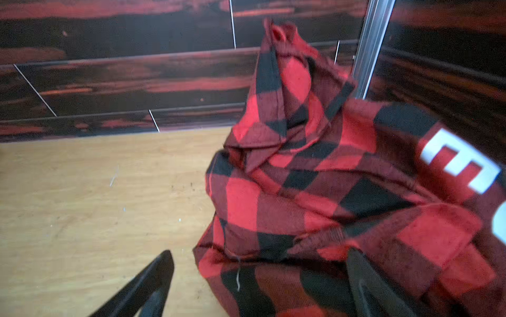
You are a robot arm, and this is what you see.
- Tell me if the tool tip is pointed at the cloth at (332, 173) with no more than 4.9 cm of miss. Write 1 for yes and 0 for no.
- 0
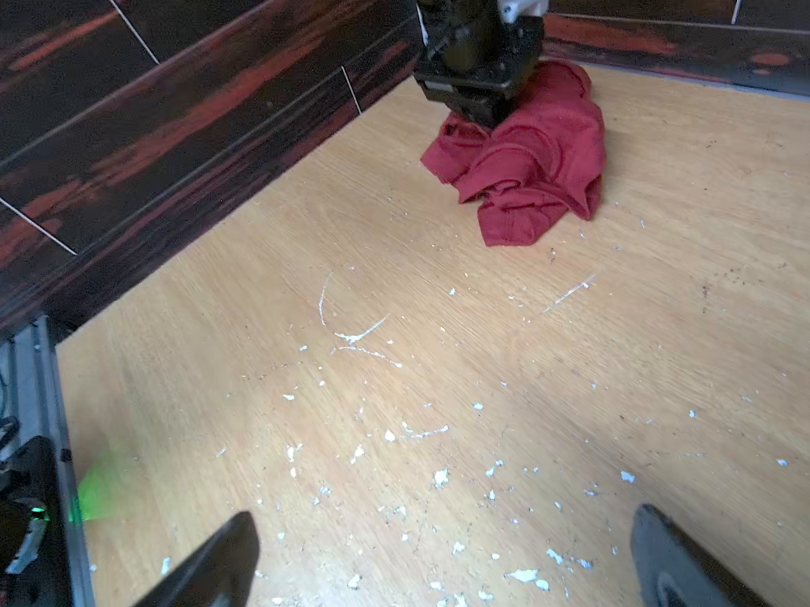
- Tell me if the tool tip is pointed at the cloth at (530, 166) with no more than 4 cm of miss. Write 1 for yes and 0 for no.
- 0
